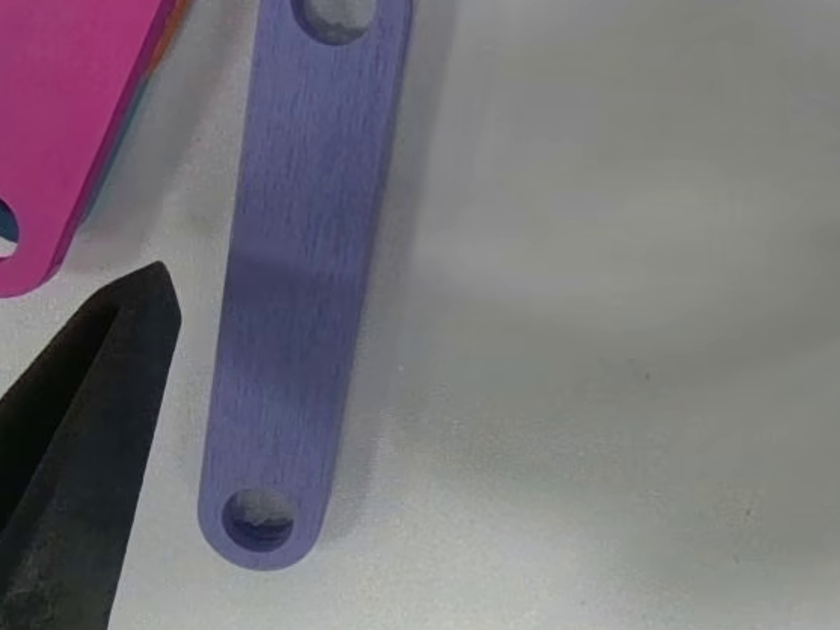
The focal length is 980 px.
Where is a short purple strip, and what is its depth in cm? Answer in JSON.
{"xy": [305, 258], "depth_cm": 12.9}
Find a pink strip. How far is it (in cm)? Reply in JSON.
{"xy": [71, 47], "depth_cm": 11.8}
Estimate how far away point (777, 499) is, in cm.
14.1
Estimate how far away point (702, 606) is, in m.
0.15
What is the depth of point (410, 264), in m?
0.13
